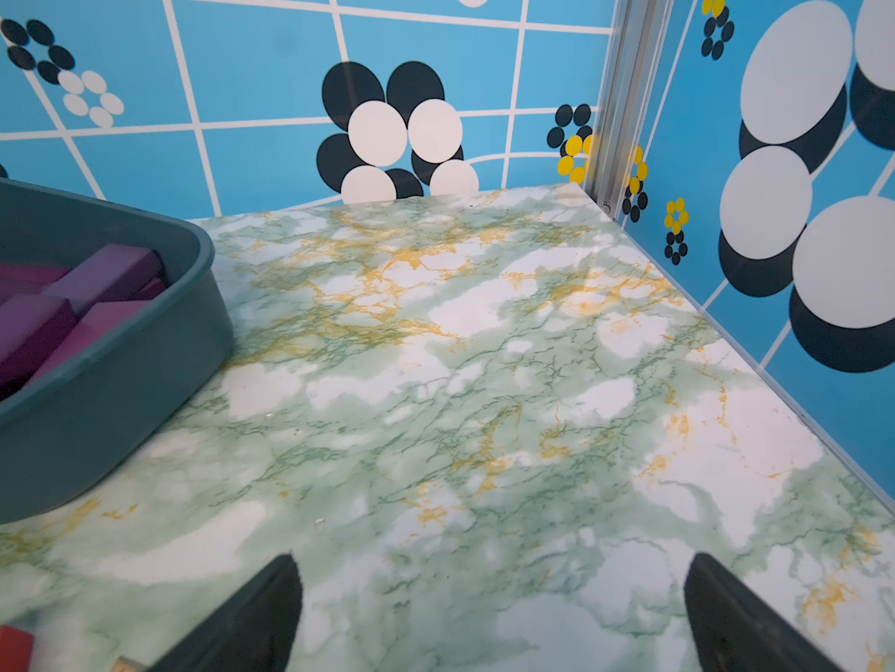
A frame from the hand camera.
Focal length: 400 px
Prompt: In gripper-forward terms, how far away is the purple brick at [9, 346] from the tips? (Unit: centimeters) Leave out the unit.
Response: 9.8

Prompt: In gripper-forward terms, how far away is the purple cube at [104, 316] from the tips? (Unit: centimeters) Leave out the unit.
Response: 12.7

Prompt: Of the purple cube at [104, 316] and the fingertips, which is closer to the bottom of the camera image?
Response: the fingertips

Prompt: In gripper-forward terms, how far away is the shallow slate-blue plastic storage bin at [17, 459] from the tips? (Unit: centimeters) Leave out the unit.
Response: 5.8

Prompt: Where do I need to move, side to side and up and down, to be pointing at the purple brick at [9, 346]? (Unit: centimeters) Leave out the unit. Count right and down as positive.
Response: (-21.6, -0.8)

